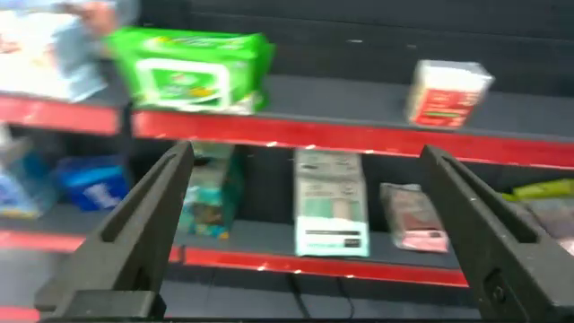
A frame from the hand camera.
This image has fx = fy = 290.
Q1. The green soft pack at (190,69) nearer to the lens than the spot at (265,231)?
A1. Yes

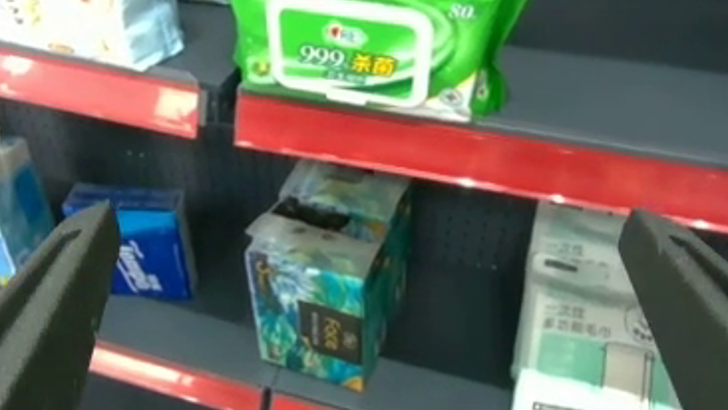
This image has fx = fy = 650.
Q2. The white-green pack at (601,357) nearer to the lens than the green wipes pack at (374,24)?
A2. No

